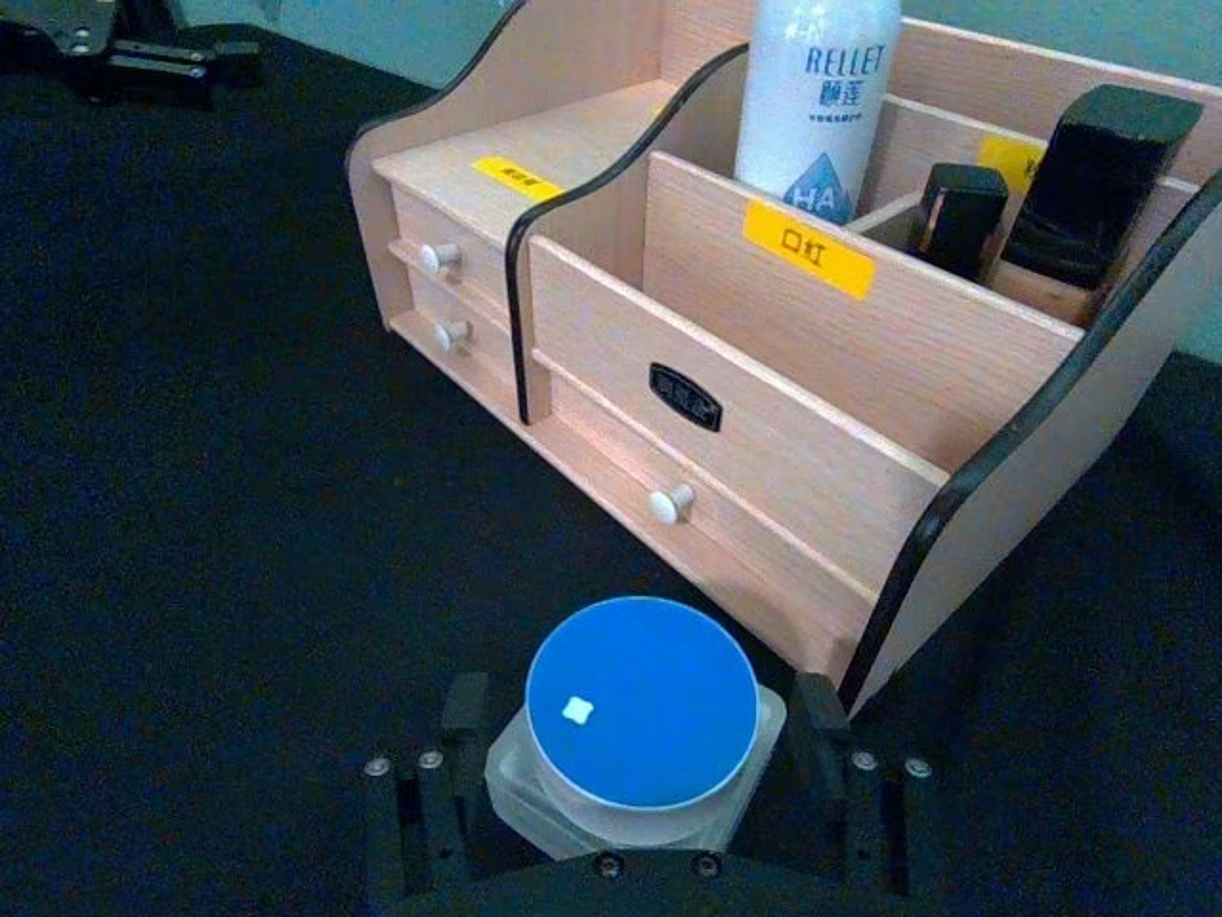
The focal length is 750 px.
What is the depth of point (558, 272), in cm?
25.2
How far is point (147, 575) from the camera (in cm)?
26.4
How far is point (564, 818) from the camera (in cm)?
17.4
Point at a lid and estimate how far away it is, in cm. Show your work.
Position in the image: (642, 702)
Endpoints: (527, 703), (757, 703)
Size in pixels = 757 - 527 = 230 px
True size ≈ 5.1 cm
Depth = focal length · true size / size in pixels = 750 · 5.1 / 230 = 16.6 cm
